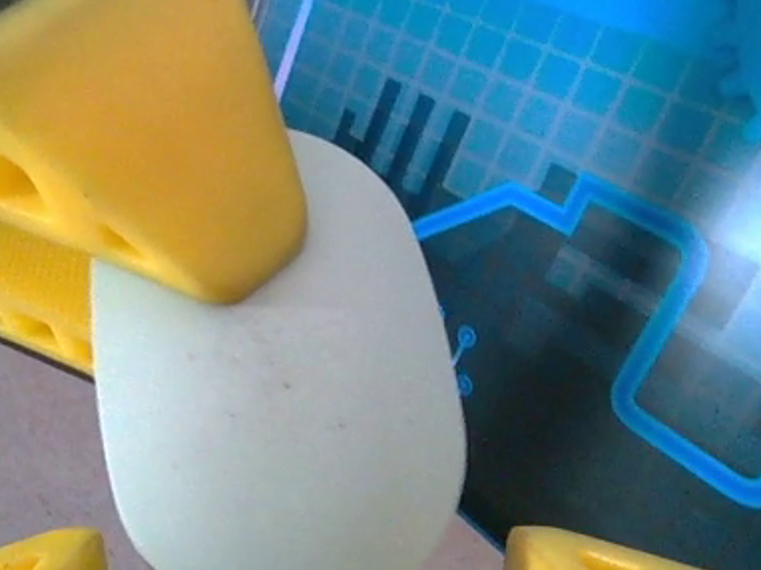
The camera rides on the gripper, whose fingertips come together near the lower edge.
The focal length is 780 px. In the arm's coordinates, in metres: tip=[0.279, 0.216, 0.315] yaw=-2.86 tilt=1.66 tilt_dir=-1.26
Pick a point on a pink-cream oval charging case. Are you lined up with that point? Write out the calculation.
Pink-cream oval charging case: at (283, 425)
Going straight down, the gripper lands at: (305, 568)
Error right in the image ≈ -0.010 m
Error up in the image ≈ -0.005 m (measured parallel to the ground, though from here the point appears above the landing spot)
Image right, in the arm's axes = (cos(yaw), sin(yaw)) = (cos(-2.86), sin(-2.86)) = (-0.961, -0.278)
Image up, in the arm's axes = (-sin(yaw), cos(yaw)) = (0.278, -0.961)
Move = error right × image right + error up × image up = -0.010 × (-0.961, -0.278) + (-0.005) × (0.278, -0.961) = (0.008, 0.008) m
Goal = tip + move = (0.279, 0.216) + (0.008, 0.008) = (0.287, 0.224) m
Length of the move = √(0.008² + 0.008²) = 0.011 m
Lined up (within 0.02 m)? 0.011 < 0.02, so yes
